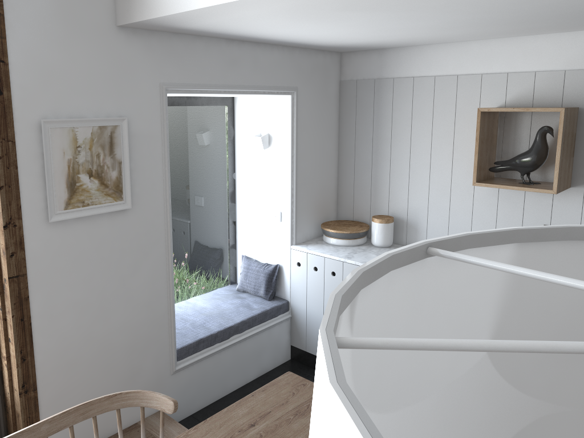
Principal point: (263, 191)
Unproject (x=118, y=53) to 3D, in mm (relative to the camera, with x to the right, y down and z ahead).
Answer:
(-719, -690, 2508)

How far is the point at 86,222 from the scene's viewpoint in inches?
97.9

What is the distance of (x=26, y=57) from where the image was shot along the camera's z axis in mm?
2194

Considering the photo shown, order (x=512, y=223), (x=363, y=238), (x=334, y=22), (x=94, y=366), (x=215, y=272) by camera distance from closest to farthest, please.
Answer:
(x=334, y=22)
(x=94, y=366)
(x=512, y=223)
(x=363, y=238)
(x=215, y=272)

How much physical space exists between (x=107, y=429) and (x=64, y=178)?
139 centimetres

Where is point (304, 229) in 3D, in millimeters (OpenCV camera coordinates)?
(309, 280, 3762)

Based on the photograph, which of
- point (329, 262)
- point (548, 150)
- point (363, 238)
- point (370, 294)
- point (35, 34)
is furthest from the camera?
point (363, 238)

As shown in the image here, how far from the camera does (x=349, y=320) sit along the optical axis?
11.0 inches

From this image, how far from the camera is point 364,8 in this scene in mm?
2062

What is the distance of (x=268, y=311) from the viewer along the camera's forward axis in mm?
3589

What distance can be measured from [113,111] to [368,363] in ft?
7.90

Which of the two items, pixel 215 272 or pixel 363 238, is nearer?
pixel 363 238

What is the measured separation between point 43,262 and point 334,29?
1852 millimetres

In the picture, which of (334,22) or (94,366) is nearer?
(334,22)

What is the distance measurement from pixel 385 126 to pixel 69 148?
2.22m

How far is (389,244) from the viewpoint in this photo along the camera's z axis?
359cm

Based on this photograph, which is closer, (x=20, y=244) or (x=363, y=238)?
(x=20, y=244)

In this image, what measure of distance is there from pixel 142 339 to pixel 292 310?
1285mm

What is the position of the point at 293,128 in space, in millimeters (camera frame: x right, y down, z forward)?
(213, -446, 3548)

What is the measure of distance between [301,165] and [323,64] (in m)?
0.76

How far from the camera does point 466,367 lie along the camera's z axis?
0.39m

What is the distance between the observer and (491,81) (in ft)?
10.2

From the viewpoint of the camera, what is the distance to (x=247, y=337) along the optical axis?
3433mm
